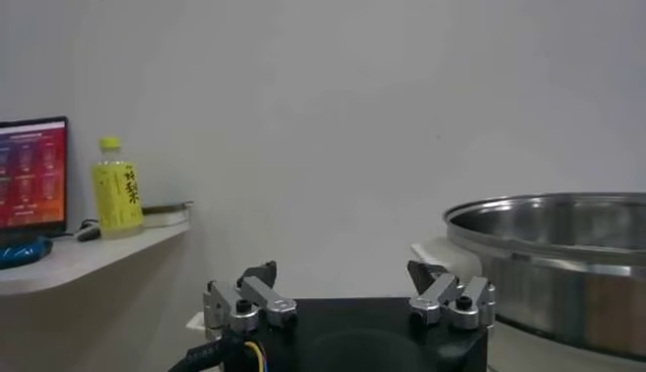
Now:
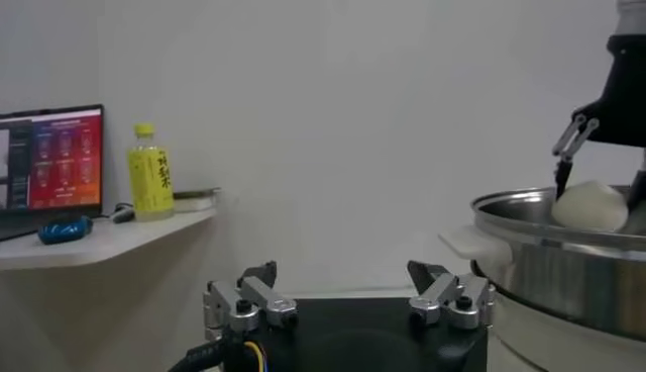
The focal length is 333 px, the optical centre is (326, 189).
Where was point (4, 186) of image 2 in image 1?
out of view
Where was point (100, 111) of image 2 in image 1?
[64, 124]
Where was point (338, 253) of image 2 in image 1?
[316, 264]
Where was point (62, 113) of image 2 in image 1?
[22, 126]
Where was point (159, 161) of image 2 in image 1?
[127, 176]
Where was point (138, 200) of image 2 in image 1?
[104, 217]
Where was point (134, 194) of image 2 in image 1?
[100, 211]
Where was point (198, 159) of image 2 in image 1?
[169, 172]
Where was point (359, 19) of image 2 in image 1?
[332, 29]
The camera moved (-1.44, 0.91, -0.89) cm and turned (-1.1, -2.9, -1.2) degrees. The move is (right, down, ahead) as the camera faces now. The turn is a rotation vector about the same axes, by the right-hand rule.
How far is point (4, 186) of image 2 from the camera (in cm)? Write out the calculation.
In image 1: out of view, so can't triangulate
Depth ≈ 70.1 cm
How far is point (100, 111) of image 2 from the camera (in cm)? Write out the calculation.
In image 1: (64, 124)
Lens distortion: small
Corrected for the turn = (64, 124) rotated by (1.1, 2.9, 1.2) degrees = (91, 115)
Disparity in x = 91 - 100 = -9 px, too small to triangulate
Depth ≈ 70.8 cm
